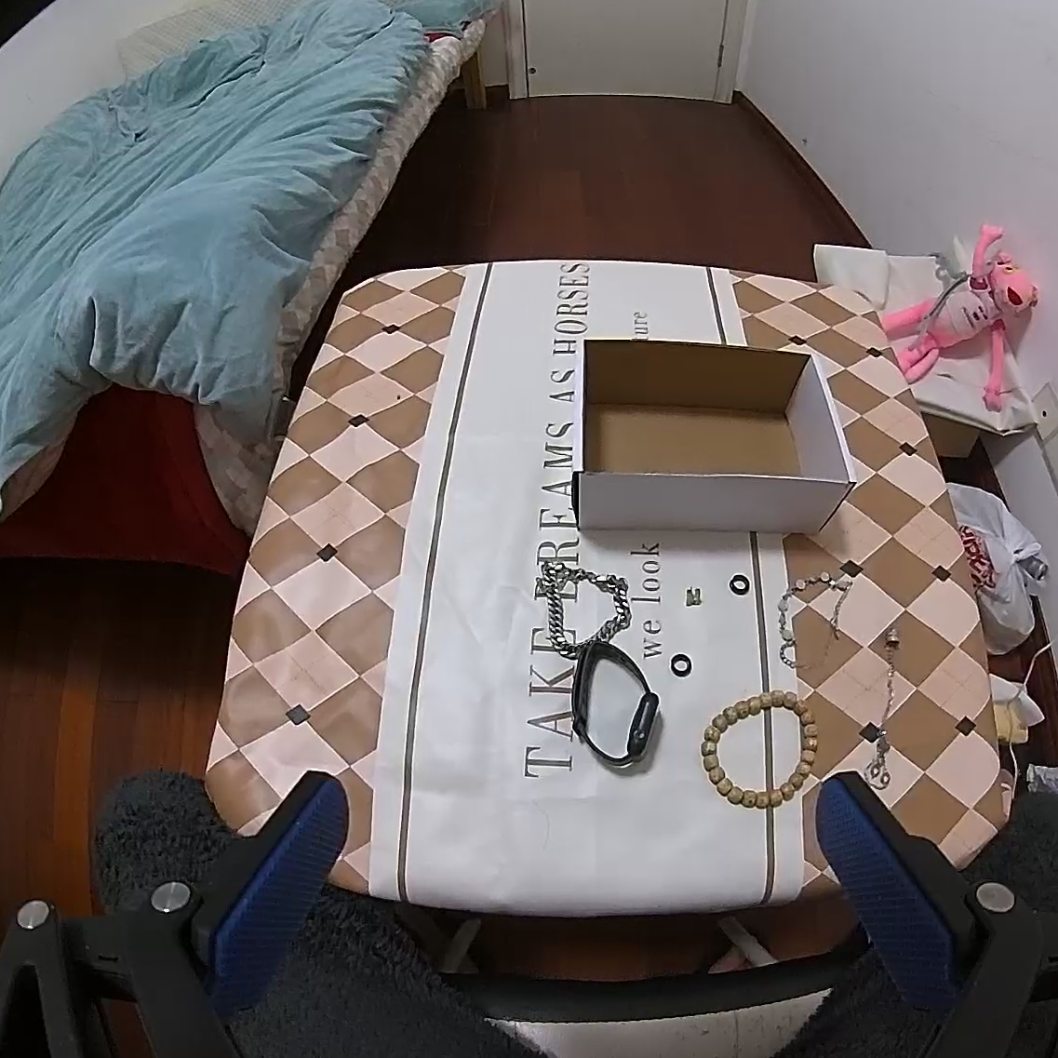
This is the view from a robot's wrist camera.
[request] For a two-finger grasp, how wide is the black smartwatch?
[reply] approximately 2.1 inches
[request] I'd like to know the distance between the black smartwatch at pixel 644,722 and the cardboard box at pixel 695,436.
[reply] approximately 9.0 inches
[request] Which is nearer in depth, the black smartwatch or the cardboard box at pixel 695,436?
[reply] the black smartwatch
